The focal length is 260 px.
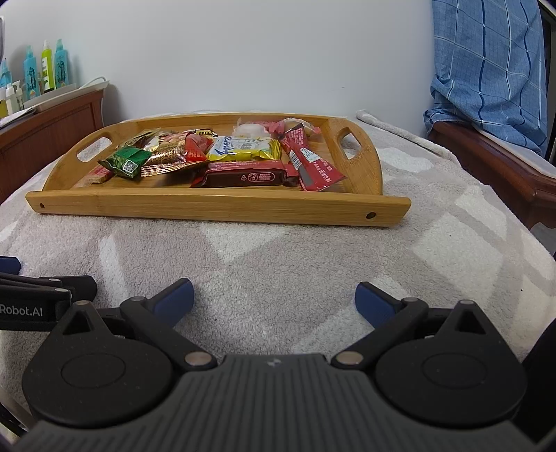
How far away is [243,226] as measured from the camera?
7.77 inches

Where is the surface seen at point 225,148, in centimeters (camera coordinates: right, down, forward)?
(-5.2, -7.6, 25.7)

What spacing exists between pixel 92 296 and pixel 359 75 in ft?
2.353

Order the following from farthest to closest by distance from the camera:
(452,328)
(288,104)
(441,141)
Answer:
(288,104), (441,141), (452,328)

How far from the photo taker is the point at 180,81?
61.9 cm

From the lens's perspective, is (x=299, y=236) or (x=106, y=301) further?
(x=299, y=236)

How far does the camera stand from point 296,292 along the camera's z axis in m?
0.155

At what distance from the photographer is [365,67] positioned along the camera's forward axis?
0.568 m

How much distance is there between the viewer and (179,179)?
0.766 feet

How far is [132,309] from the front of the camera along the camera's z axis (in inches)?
3.04

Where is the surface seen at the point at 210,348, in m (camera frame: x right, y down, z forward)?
(-0.035, 0.068, 0.125)

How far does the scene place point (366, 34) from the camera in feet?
1.681

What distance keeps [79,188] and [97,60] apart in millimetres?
690

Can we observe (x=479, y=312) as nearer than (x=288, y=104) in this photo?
Yes

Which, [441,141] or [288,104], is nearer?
[441,141]

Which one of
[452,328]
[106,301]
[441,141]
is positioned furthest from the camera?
[441,141]

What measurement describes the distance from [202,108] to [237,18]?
0.277 meters

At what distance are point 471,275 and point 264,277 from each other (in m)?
0.165

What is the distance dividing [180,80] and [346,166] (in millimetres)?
609

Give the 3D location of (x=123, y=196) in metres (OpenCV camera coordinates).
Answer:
(-0.122, -0.021, 0.182)

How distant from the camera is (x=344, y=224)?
0.637ft

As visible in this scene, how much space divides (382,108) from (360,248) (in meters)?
0.606

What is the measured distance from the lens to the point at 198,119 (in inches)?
15.12
